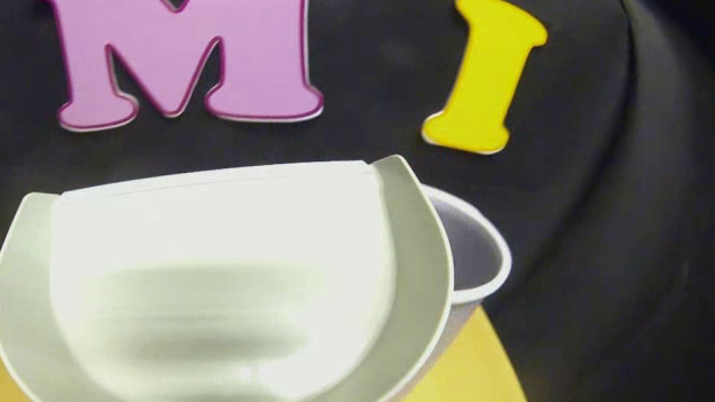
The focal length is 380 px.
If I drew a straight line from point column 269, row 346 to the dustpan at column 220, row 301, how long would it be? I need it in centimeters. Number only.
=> 3.2
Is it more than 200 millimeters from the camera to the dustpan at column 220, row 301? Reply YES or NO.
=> NO
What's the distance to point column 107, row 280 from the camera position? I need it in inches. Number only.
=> 5.5
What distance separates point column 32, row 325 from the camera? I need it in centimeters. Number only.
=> 10.2
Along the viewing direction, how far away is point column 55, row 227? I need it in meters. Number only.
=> 0.145
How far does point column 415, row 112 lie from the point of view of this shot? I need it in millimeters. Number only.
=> 328
